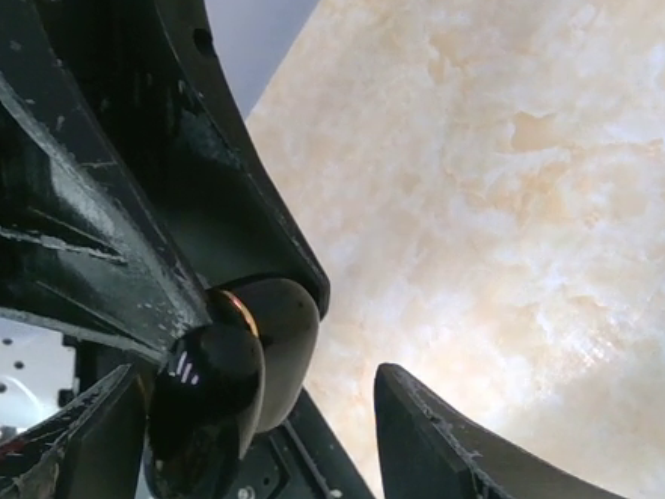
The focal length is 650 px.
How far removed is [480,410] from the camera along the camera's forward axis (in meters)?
0.392

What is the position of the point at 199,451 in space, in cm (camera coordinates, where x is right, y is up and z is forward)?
(-2.7, -4.1, 13.0)

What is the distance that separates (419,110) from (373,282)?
138 millimetres

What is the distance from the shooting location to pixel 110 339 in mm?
156

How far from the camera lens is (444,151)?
0.482 m

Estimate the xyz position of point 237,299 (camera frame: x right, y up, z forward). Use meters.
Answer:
(-0.021, -0.011, 0.144)

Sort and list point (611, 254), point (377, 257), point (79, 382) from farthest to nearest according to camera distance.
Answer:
point (377, 257) > point (79, 382) > point (611, 254)

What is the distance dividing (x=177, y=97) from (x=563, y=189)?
0.292 meters

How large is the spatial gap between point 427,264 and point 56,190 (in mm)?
334

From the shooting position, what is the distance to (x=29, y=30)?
13.8 cm

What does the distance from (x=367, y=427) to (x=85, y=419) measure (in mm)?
364

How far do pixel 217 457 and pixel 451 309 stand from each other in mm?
315

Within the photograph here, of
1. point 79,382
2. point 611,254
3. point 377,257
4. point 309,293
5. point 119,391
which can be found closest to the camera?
point 119,391

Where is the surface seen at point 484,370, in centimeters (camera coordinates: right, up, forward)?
(9.1, -7.3, 39.9)

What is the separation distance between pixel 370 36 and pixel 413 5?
0.047m

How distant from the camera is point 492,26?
489 mm

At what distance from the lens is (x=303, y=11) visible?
725 mm

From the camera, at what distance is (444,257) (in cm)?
45.0

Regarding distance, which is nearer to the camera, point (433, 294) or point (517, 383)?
point (517, 383)

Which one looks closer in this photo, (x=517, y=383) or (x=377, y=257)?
(x=517, y=383)

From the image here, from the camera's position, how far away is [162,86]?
0.575 ft

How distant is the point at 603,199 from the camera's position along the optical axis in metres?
0.384

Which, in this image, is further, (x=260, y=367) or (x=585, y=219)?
(x=585, y=219)
